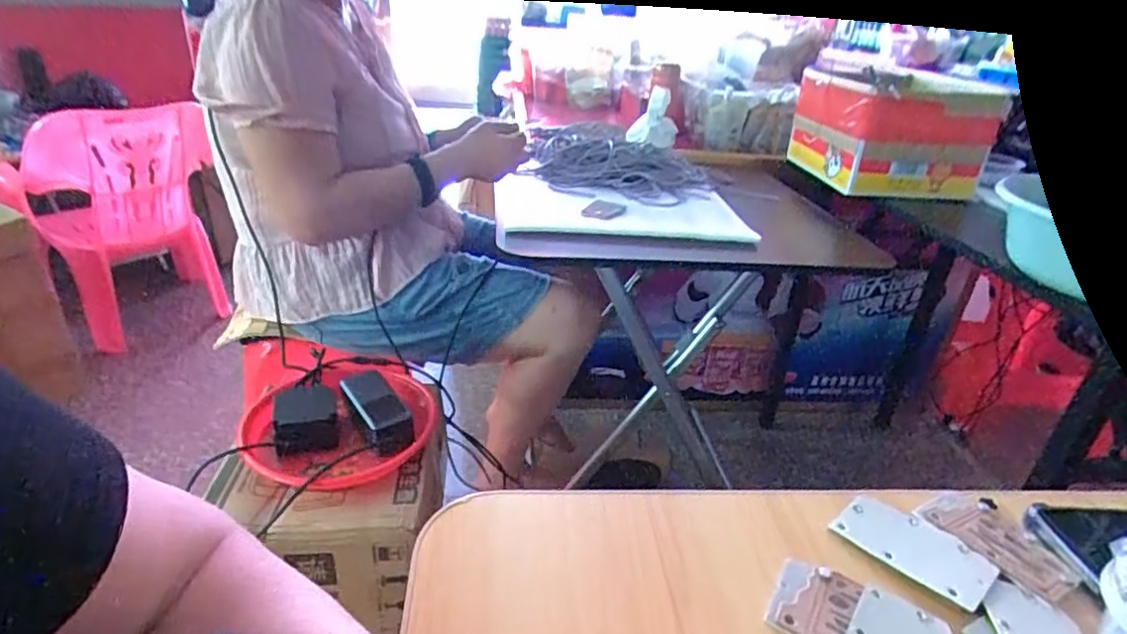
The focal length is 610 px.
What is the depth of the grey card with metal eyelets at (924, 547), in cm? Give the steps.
Endpoints: (845, 506), (988, 591)
Actual size ~ 10.4 cm
Size in pixels = sqrt((988 - 845)**2 + (591 - 506)**2) = 166 px
Distance from the camera = focal length * actual size / size in pixels = 610 * 10.4 / 166 = 38.2 cm
